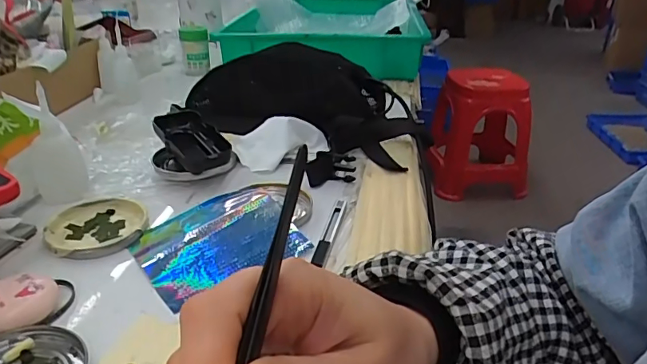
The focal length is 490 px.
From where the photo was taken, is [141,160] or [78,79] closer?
[141,160]

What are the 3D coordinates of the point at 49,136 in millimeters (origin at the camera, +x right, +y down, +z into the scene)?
(-254, -43, 453)

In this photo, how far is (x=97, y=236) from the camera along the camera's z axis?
41.6 centimetres

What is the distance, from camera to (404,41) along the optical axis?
2.661 feet

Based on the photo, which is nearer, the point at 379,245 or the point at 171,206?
the point at 379,245

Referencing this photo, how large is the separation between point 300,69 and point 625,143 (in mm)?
2328

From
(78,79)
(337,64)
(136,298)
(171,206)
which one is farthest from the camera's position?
(78,79)

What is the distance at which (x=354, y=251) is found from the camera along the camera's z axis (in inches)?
15.77

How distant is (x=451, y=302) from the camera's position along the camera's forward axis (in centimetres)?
22.8

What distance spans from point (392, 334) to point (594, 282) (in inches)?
6.69

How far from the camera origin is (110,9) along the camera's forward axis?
130.3 centimetres

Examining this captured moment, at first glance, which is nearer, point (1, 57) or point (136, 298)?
point (136, 298)

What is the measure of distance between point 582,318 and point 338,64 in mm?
441

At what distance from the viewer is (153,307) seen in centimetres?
34.2

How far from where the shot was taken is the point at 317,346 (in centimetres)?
17.1

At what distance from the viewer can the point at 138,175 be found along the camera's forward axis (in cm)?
51.5

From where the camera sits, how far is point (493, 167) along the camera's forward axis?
2155mm

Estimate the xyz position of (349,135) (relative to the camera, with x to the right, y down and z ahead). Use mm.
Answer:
(29, -53, 548)

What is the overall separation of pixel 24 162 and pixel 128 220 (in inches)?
4.45

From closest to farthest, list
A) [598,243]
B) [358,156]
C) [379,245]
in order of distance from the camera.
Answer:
[598,243]
[379,245]
[358,156]

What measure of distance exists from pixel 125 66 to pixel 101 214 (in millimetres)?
356

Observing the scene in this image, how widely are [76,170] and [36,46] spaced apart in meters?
0.273

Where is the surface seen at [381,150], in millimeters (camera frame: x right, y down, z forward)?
(66, -36, 553)
